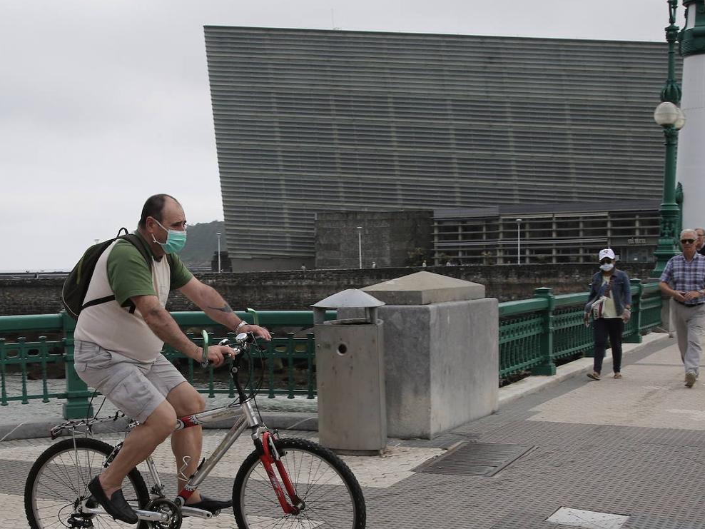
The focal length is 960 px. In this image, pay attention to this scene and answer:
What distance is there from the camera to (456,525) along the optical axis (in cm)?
513

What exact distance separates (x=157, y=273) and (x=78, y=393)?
3.81 meters

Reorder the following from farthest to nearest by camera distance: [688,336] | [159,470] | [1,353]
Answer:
[688,336]
[1,353]
[159,470]

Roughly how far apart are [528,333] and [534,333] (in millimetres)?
231

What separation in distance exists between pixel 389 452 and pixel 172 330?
3.27 meters

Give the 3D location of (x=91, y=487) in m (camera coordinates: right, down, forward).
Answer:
(-1.18, 1.01, 4.35)

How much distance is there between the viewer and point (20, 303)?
59.9 meters

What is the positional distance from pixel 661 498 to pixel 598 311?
5791mm

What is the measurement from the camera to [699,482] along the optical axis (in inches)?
235

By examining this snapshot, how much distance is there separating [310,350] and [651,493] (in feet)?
11.0

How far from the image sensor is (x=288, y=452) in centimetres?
418

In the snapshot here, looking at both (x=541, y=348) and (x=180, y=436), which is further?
(x=541, y=348)

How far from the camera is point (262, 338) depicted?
4.34 meters

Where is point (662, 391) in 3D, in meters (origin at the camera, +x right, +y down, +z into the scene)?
(3.27, 1.34, 10.09)

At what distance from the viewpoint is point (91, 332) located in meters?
4.32

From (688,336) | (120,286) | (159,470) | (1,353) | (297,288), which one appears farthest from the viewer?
(297,288)

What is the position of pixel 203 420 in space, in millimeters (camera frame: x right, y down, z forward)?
(-678, 709, 4338)

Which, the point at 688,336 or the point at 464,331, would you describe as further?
the point at 688,336

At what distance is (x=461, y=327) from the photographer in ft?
25.7

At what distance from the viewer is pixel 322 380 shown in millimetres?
6876

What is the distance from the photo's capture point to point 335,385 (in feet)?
22.5

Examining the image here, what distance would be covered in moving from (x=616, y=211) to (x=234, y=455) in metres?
74.6

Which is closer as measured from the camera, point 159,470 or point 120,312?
point 120,312
